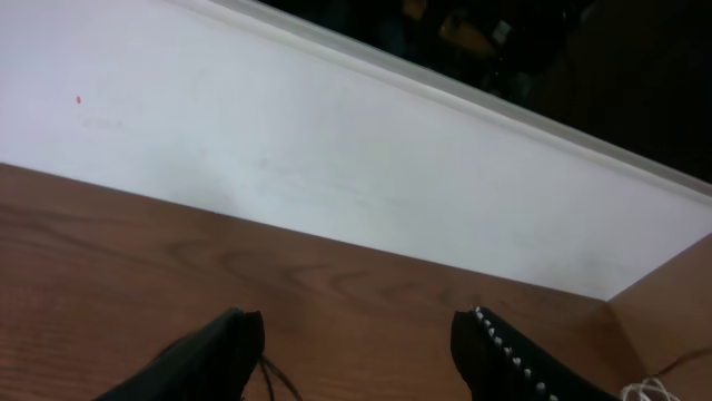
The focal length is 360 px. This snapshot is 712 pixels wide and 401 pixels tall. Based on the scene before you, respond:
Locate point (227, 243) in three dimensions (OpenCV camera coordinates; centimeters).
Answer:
(-23.7, 7.7, 65.2)

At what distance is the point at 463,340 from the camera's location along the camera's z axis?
0.099 meters

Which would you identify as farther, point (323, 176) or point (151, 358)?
point (323, 176)

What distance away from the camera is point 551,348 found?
0.786 metres

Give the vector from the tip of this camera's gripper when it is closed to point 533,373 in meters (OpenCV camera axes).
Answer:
(0.033, -0.002, -0.029)

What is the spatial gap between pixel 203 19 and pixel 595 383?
3.249 ft

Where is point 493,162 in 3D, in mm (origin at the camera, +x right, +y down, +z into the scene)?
(239, -69, 642)

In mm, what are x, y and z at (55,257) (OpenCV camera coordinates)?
(-443, 83, 521)

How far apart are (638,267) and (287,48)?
0.970m

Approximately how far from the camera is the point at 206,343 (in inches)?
2.94

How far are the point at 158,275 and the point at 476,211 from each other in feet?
1.907

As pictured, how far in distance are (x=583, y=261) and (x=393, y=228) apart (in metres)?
0.494

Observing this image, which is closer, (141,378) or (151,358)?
(141,378)

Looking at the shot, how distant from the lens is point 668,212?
2.495 feet

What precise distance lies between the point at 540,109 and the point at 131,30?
72.5 centimetres

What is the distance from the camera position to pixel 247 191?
0.658 meters

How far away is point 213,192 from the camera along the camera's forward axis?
0.655m

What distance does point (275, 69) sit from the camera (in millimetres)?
511

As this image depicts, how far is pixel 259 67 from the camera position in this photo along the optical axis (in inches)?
19.96

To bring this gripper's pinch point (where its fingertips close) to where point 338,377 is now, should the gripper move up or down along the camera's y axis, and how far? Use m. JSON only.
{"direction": "down", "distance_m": 0.241}

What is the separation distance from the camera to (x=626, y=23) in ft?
2.188

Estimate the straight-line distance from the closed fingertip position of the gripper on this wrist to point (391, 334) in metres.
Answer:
0.599

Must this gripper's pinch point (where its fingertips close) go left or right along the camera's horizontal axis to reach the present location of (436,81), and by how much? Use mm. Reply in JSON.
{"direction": "right", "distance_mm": 122}

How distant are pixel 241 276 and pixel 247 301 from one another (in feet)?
0.158

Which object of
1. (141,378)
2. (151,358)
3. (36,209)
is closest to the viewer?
(141,378)

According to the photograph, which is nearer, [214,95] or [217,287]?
[214,95]

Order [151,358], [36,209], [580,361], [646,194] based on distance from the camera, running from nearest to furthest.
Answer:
[151,358] → [36,209] → [646,194] → [580,361]
